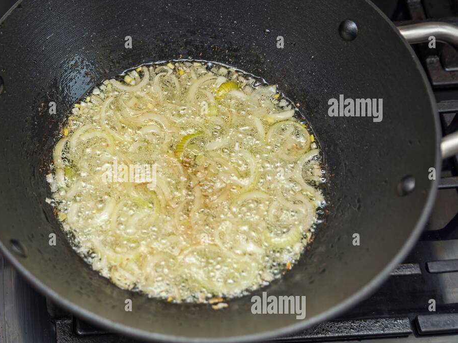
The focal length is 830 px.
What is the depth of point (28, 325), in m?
0.62
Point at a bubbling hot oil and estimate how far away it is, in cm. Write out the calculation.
Pixel: (187, 181)
Opposite edges: (52, 165), (323, 197)
Apparent size = sqrt((323 - 52)**2 + (197 - 165)**2) = 273 px
True size ~ 20.9 cm
Distance from the camera = focal length * true size / apparent size = 830 * 20.9 / 273 = 63.5 cm
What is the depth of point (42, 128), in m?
0.64
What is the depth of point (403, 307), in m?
0.62
